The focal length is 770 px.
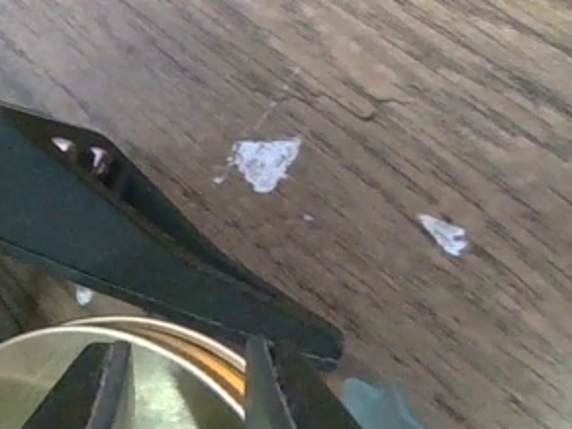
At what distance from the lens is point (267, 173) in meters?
0.175

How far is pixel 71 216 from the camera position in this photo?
4.96 inches

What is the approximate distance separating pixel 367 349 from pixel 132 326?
6.4 cm

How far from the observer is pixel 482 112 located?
15.8cm

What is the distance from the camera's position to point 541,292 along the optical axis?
0.153 meters

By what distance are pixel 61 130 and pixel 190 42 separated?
0.046m

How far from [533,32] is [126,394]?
0.110 meters

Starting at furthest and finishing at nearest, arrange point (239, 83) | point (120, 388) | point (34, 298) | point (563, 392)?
1. point (34, 298)
2. point (239, 83)
3. point (563, 392)
4. point (120, 388)

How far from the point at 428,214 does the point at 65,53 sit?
10.5cm

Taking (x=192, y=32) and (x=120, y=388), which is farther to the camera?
(x=192, y=32)

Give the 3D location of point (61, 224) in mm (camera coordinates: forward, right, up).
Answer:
(126, -38, -2)

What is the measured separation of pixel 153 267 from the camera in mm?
132

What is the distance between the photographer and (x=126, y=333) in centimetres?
11.3

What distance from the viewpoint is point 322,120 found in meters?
0.171

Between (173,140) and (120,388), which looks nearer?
(120,388)

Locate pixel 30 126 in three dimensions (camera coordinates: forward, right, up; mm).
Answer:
(128, -44, 15)

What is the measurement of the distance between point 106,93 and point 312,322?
0.282ft

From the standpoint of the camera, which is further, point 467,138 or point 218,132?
point 218,132

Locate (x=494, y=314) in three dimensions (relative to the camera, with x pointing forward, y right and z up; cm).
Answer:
(15.6, 3.9, -1.8)

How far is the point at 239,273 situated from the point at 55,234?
49 millimetres

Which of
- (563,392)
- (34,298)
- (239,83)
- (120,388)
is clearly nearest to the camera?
(120,388)

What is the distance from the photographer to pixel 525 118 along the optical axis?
0.154m

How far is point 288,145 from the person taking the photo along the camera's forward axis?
0.569ft
